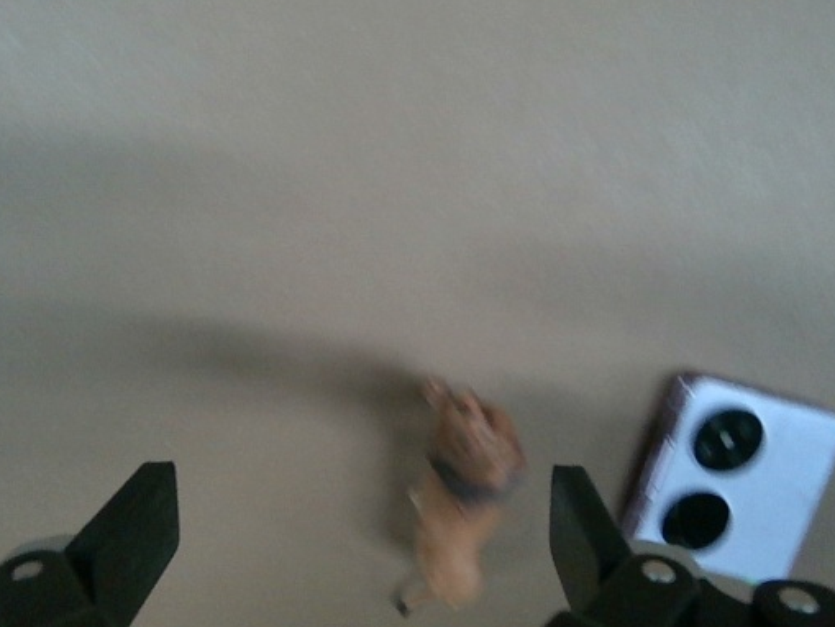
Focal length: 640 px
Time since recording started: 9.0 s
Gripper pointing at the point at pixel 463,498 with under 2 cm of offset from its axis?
No
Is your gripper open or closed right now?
It's open.
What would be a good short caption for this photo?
Toy animal and phone beneath a gripper
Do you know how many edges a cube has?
A cube has 12 edges.
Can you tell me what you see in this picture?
I see a small tan and brown animal figurine with a dark band around its neck, next to a pale phone with two big camera lenses, on a plain beige surface with my black gripper fingers at the bottom.
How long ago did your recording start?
The recording started 9.0 seconds ago.
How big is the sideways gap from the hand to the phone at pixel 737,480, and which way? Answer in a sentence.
I need to move sideways to line up with the phone at pixel 737,480, and the move is 15.5 cm right.
